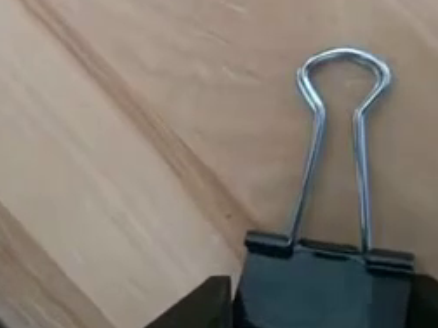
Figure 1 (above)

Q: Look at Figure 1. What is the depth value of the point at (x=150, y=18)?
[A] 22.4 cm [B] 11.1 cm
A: [B]
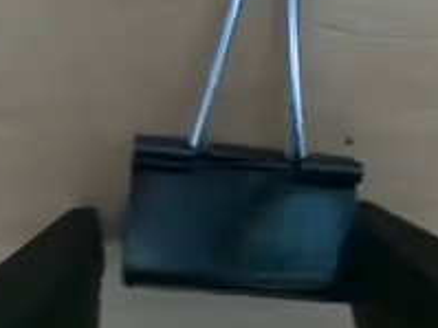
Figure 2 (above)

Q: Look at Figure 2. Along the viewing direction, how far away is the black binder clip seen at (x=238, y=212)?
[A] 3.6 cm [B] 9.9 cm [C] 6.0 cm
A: [B]
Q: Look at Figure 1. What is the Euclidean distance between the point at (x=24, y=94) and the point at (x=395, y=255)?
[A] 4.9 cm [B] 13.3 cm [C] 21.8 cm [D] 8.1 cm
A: [D]
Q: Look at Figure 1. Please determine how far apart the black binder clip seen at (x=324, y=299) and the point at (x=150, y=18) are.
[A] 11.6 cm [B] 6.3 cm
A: [B]
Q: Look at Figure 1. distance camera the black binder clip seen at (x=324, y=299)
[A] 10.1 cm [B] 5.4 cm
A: [A]
